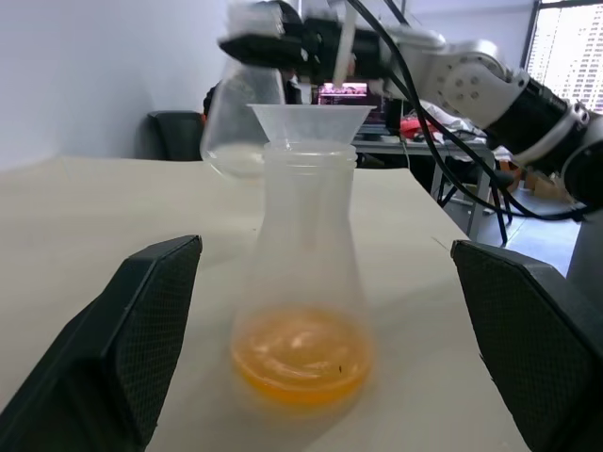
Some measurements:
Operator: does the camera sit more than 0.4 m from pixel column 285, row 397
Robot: No.
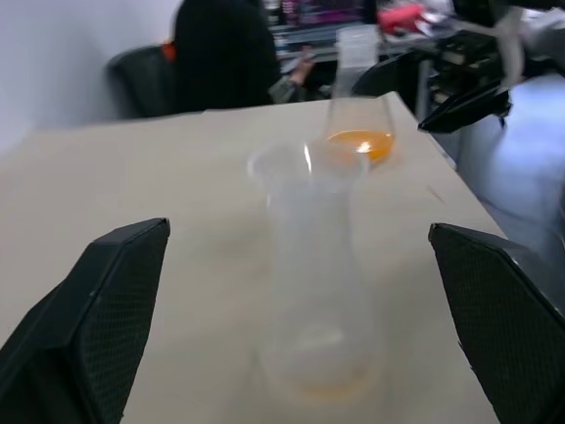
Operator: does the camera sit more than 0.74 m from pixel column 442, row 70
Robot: No.
